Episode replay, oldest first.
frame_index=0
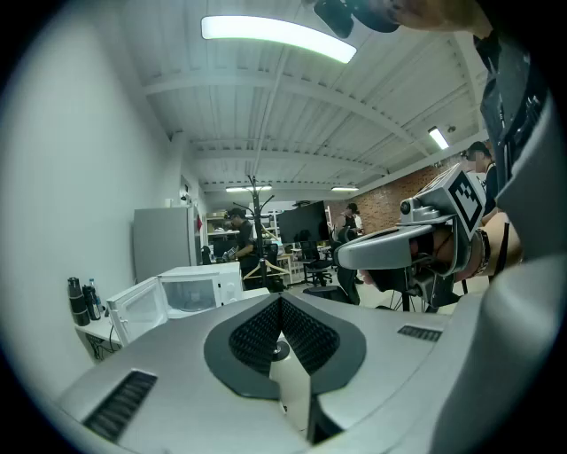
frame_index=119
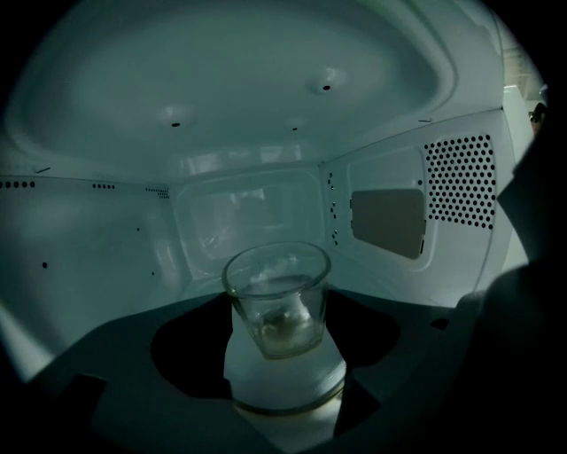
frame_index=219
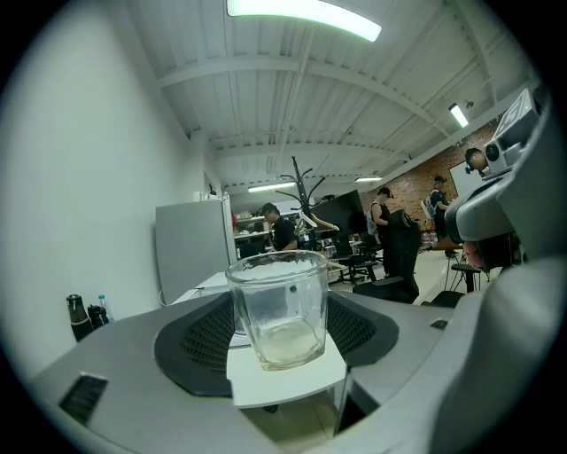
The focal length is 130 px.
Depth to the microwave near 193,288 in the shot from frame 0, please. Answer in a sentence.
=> From the lens, the microwave near 193,288 in the shot from frame 0 is about 0.70 m away.
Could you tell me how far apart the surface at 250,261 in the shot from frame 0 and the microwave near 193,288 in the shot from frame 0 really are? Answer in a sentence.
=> The 3D distance between the surface at 250,261 in the shot from frame 0 and the microwave near 193,288 in the shot from frame 0 comes to 0.85 m.
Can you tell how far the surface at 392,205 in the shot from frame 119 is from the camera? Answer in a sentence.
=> Judging by eye, the surface at 392,205 in the shot from frame 119 is 0.12 m from the camera.
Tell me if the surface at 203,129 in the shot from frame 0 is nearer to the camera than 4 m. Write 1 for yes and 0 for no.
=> 1
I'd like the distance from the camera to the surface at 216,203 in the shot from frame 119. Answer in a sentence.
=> From the lens, the surface at 216,203 in the shot from frame 119 is about 0.23 m away.
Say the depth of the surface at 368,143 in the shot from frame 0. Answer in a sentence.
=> The z-distance from the camera to the surface at 368,143 in the shot from frame 0 is 2.34 m.
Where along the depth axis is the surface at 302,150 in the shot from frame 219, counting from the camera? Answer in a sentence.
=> Along the camera's viewing axis, the surface at 302,150 in the shot from frame 219 is 2.39 m out.
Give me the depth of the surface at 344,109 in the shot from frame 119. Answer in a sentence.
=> The estimated depth of the surface at 344,109 in the shot from frame 119 from the camera is 0.10 m.
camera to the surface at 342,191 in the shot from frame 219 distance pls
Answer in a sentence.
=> The distance between the camera and the surface at 342,191 in the shot from frame 219 comes out to 4.12 m.
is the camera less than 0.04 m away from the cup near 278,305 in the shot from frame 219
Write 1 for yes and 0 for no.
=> 0
